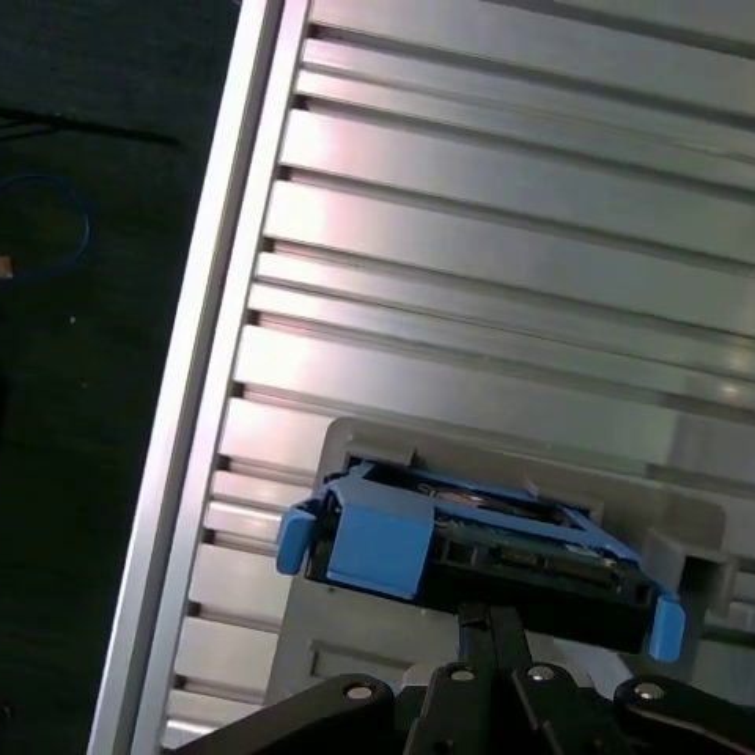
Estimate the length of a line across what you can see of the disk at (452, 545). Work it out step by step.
Real size: about 11.2 cm
Opposite edges: (291, 508), (678, 598)
Size in pixels = sqrt((678 - 291)^2 + (598 - 508)^2) = 397 px
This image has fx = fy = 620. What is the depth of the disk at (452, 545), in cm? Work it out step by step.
Distance from the camera = focal length * real size / size in pixels = 620 * 11.2 / 397 = 17.5 cm
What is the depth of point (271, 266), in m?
0.333
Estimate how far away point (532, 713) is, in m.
0.097
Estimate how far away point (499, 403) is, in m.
0.335
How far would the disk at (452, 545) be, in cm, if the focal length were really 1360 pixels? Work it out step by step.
Distance from the camera = focal length * real size / size in pixels = 1360 * 11.2 / 397 = 38.4 cm
